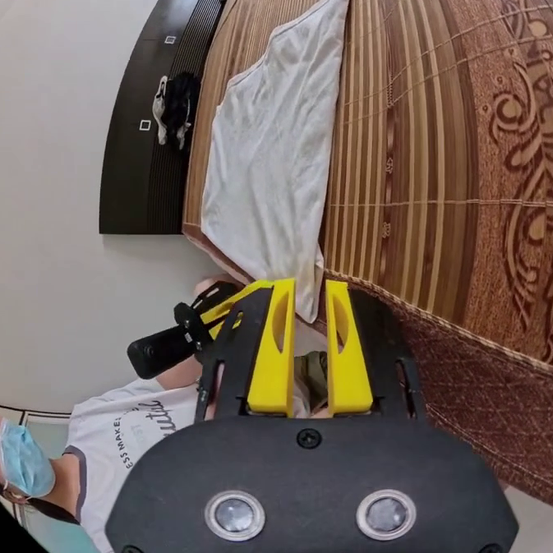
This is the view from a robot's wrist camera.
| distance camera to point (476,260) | 8.7 centimetres |
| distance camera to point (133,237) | 145.4 centimetres |
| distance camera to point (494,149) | 6.7 centimetres |
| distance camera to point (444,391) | 10.5 centimetres |
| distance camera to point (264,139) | 33.3 centimetres |
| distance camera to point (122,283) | 150.2 centimetres |
